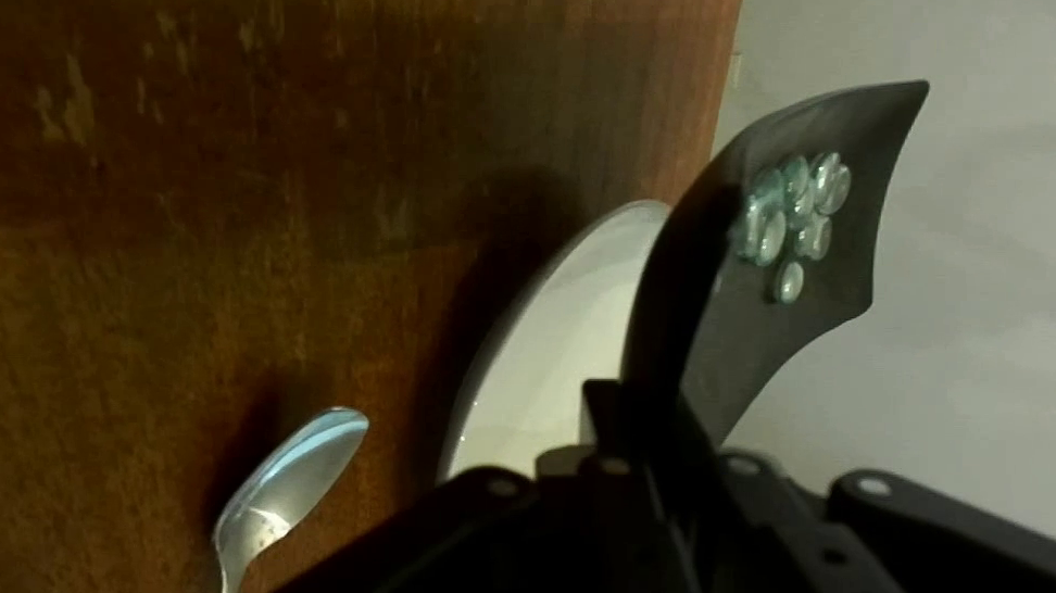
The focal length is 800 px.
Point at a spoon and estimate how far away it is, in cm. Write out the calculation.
Pixel: (301, 476)
Endpoints: (218, 573), (347, 408)
Span in the image = √((347 − 218)² + (573 − 408)²) = 209 px
Real span ≈ 6.5 cm
Depth = focal length × real span / span in the image = 800 × 6.5 / 209 = 24.9 cm
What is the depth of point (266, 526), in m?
0.249
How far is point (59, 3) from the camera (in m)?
0.156
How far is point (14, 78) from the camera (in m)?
0.154
